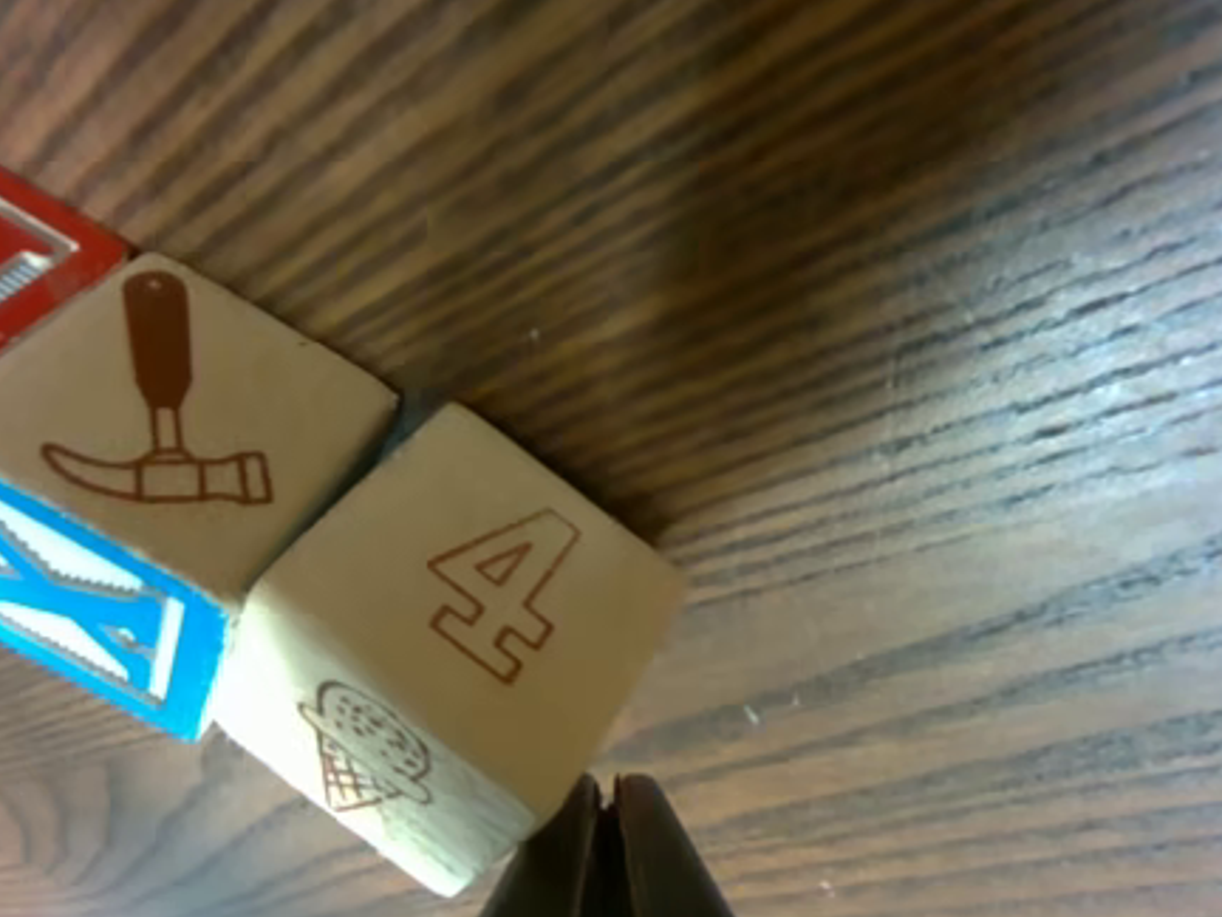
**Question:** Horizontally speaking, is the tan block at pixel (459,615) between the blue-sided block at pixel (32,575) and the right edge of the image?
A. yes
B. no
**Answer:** A.

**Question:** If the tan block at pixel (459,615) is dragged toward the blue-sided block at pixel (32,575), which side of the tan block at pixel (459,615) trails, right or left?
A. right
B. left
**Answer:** A.

